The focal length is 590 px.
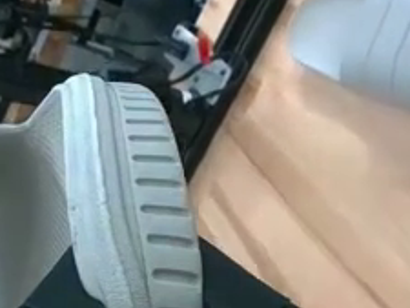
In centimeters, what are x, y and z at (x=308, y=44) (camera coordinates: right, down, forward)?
(9.5, -10.5, 59.5)

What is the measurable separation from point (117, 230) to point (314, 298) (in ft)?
1.619

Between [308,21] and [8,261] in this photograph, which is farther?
[308,21]

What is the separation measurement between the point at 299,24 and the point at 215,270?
557mm

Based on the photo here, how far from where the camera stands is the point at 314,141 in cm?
61.0

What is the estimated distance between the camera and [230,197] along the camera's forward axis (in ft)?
2.303

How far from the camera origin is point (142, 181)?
9.6 cm

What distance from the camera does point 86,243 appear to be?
8.5 centimetres

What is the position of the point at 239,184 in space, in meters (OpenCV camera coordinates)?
(0.035, 0.035, 0.691)

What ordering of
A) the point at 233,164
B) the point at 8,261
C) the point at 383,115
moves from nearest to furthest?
the point at 8,261 → the point at 383,115 → the point at 233,164

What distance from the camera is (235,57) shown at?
2.428 ft

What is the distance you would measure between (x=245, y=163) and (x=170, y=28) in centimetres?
199.4

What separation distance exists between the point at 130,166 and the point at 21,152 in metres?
0.064

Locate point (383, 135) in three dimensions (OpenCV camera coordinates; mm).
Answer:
(148, -16, 541)

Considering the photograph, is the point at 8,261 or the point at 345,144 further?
the point at 345,144

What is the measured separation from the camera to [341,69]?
0.522 meters

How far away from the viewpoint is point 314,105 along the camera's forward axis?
0.625m

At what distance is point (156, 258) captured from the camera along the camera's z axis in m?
0.085

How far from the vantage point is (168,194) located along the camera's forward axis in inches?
3.73

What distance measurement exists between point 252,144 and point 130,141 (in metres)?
0.593

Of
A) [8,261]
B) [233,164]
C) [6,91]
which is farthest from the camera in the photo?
[233,164]
